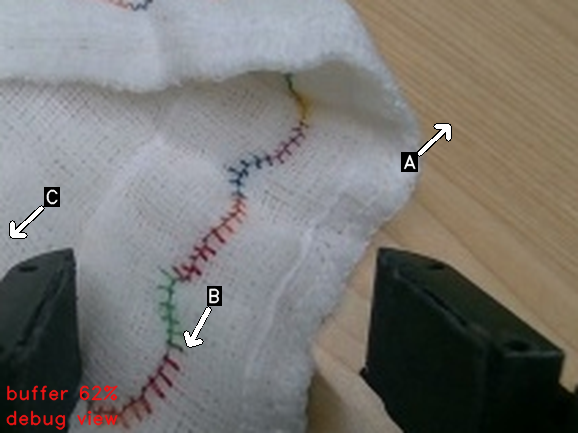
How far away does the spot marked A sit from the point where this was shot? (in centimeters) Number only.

16.3

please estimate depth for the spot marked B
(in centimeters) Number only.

9.3

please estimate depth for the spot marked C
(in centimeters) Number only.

9.3

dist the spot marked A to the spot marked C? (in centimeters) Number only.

11.3

